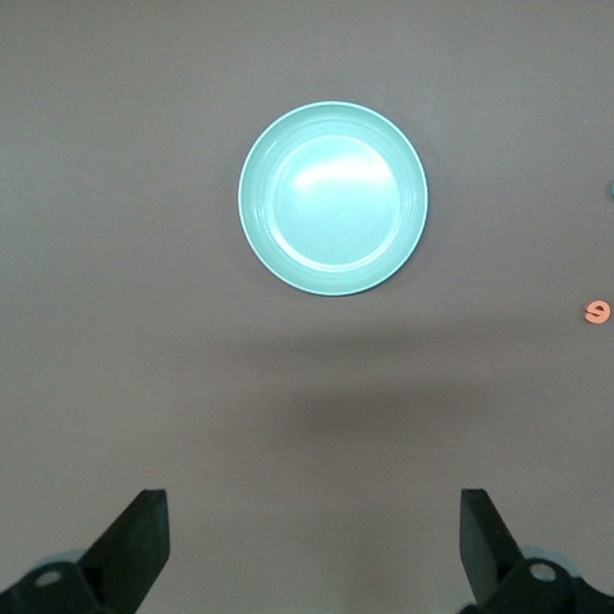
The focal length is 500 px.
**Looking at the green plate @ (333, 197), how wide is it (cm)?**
19.9

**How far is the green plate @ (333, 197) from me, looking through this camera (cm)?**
53.4

